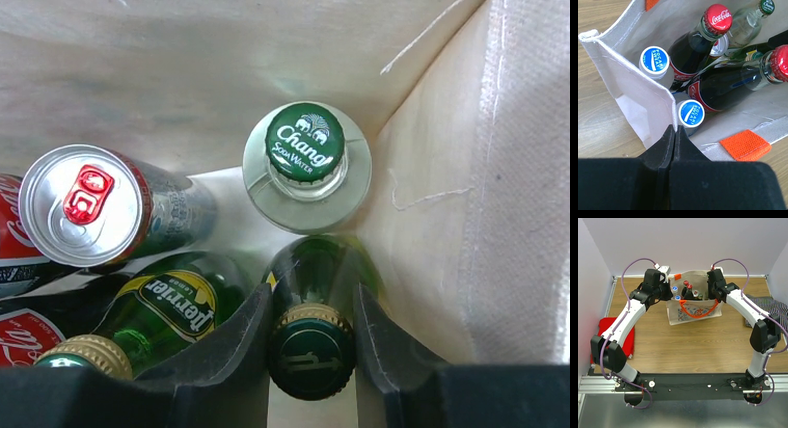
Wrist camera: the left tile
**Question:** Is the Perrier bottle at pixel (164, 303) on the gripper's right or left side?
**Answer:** left

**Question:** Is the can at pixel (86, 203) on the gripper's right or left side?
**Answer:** left

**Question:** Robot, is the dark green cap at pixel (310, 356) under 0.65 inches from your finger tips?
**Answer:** no

